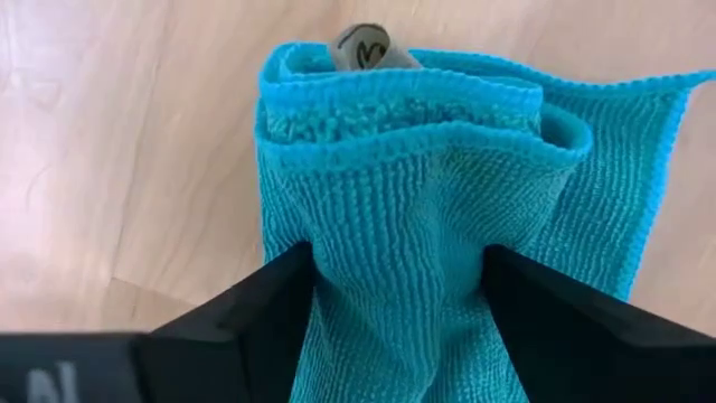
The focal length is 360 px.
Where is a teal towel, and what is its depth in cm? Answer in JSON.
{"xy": [433, 161], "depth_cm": 8.1}
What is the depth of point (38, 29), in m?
0.096
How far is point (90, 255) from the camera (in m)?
0.114
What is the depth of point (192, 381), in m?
0.046
